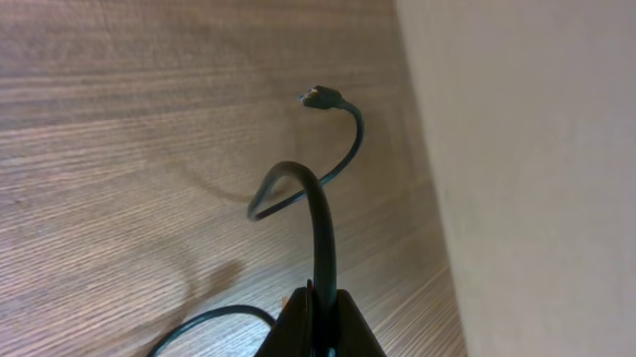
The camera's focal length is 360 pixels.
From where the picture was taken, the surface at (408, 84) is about forty-four centimetres away.
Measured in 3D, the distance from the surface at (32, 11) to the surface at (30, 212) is twelve centimetres.
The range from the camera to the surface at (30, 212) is twenty centimetres.
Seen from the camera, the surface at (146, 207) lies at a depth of twenty-four centimetres.
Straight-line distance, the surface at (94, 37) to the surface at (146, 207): twelve centimetres.
